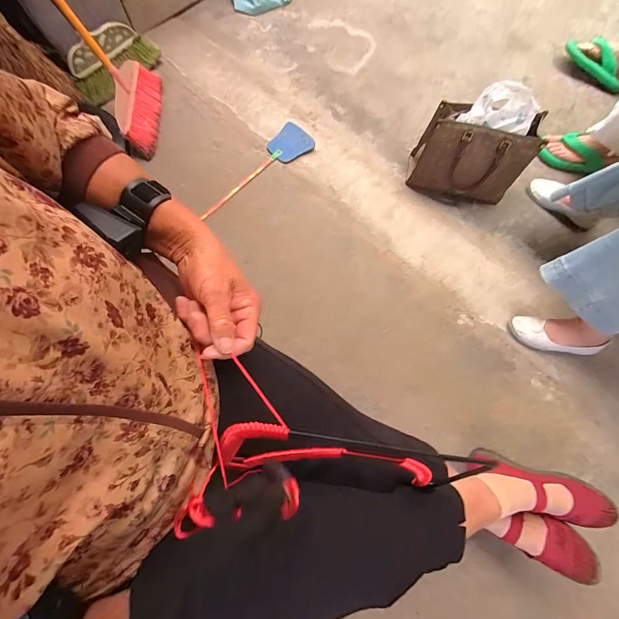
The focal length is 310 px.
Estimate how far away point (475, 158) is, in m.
0.88
